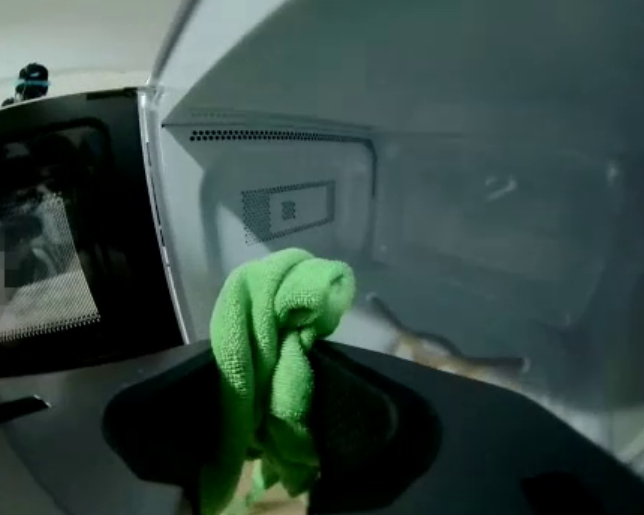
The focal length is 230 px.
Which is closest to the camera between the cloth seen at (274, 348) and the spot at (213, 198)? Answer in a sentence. Measured from the camera, the closer of the cloth seen at (274, 348) and the spot at (213, 198) is the cloth seen at (274, 348).
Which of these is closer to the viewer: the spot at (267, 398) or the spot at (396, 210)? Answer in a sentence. Comparing how far the spot at (267, 398) and the spot at (396, 210) are from the camera, the nearer is the spot at (267, 398).
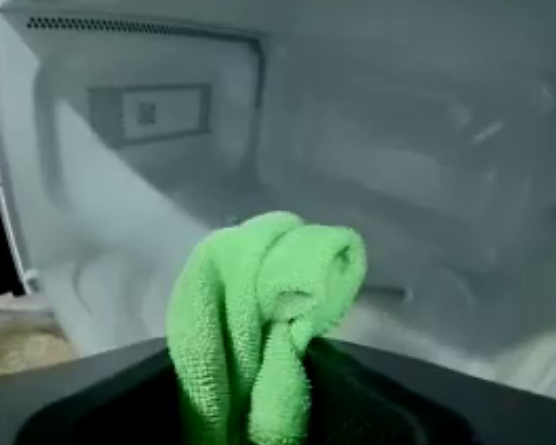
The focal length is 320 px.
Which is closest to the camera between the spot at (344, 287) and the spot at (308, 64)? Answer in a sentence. Measured from the camera, the closer of the spot at (344, 287) and the spot at (308, 64) is the spot at (344, 287).
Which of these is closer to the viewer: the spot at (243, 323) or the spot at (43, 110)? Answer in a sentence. Comparing how far the spot at (243, 323) and the spot at (43, 110) are from the camera, the nearer is the spot at (243, 323).
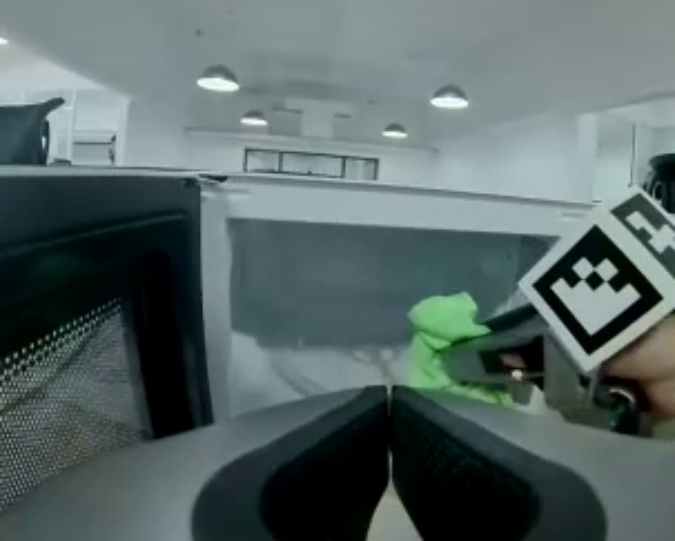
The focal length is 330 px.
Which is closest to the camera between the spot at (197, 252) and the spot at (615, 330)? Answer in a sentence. Measured from the camera, the closer of the spot at (197, 252) and the spot at (615, 330) is the spot at (615, 330).
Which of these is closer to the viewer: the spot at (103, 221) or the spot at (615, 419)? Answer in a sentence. Comparing how far the spot at (103, 221) and the spot at (615, 419) are from the camera, the nearer is the spot at (103, 221).
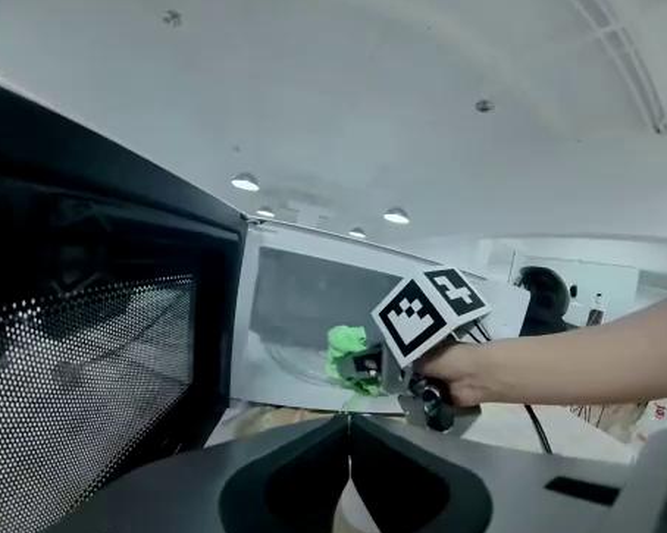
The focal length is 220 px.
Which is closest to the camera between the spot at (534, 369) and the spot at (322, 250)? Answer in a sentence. Measured from the camera, the closer of the spot at (534, 369) and the spot at (322, 250) is the spot at (534, 369).
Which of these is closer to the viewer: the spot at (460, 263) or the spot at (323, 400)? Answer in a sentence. Comparing how far the spot at (460, 263) and the spot at (323, 400) are from the camera, the nearer is the spot at (323, 400).
